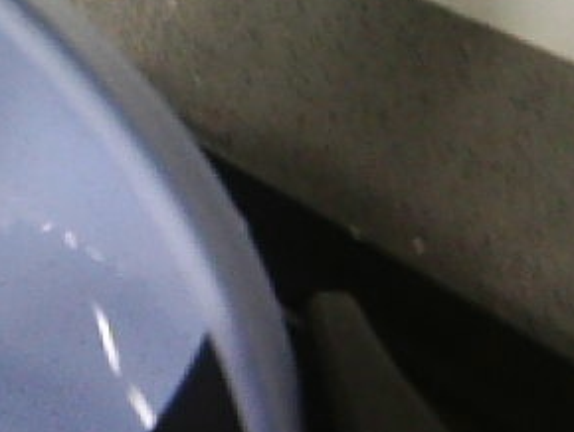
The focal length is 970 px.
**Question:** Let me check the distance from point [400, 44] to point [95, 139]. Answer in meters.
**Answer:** 0.278

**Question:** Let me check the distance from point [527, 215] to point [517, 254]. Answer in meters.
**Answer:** 0.016

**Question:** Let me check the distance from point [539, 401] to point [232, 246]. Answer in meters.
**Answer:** 0.242

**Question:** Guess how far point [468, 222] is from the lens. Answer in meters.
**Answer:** 0.360

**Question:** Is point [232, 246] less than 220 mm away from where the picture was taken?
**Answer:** Yes

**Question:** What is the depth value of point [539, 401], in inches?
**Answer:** 12.8

